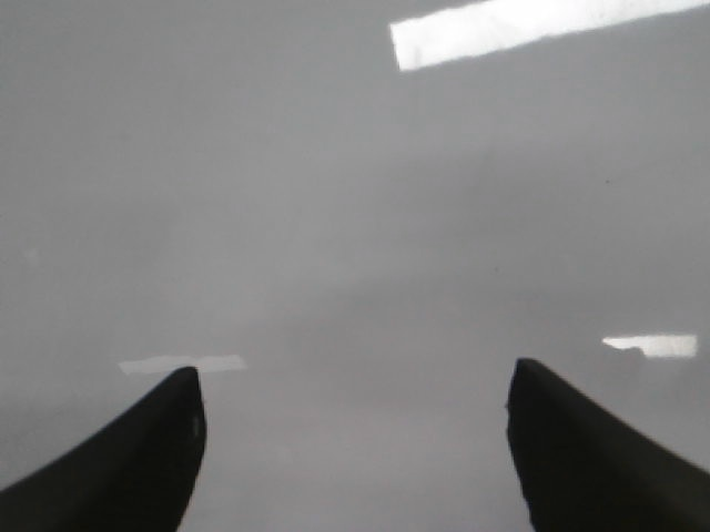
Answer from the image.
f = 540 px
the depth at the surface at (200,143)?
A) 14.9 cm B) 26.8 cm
B) 26.8 cm
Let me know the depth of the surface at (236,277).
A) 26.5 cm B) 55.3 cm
A) 26.5 cm
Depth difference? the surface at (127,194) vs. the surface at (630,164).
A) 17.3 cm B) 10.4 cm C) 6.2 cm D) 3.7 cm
C) 6.2 cm
